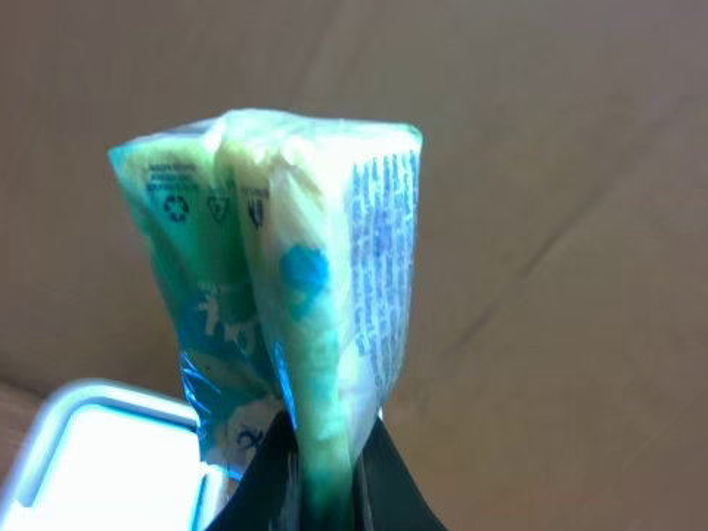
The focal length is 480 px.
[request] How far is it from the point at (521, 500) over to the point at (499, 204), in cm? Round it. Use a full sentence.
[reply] The vector from the point at (521, 500) to the point at (499, 204) has a length of 21 cm.
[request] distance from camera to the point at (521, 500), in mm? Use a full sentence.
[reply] The depth of the point at (521, 500) is 318 mm.
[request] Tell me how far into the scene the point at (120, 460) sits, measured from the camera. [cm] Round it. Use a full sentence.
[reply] Along the camera's viewing axis, the point at (120, 460) is 20 cm out.
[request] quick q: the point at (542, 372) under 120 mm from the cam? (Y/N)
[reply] N.
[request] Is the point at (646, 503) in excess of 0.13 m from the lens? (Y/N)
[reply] Y.
